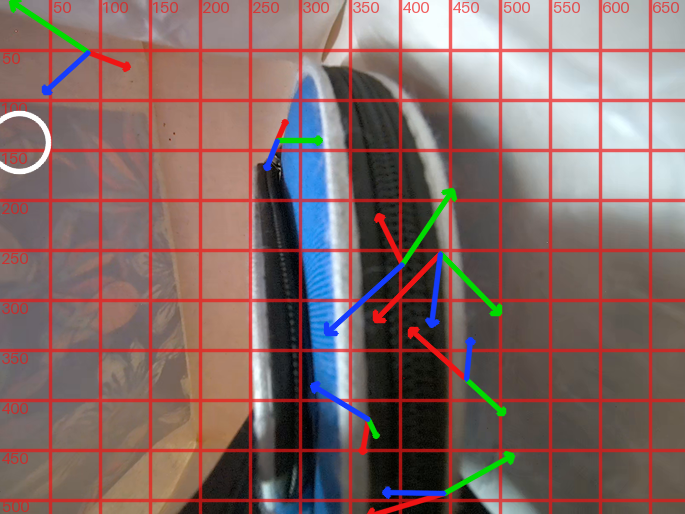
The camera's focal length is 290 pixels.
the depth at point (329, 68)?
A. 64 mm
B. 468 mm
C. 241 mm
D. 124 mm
A.
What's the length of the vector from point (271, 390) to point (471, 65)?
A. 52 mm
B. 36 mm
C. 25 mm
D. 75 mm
D.
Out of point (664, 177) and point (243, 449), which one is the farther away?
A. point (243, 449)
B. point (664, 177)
A.
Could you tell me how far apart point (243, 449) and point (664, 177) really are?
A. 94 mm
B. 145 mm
A.
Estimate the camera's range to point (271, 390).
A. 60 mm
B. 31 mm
A.
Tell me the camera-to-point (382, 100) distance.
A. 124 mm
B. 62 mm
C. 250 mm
B.
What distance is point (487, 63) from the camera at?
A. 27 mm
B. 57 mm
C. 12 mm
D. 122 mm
B.
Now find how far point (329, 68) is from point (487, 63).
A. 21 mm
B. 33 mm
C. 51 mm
B.
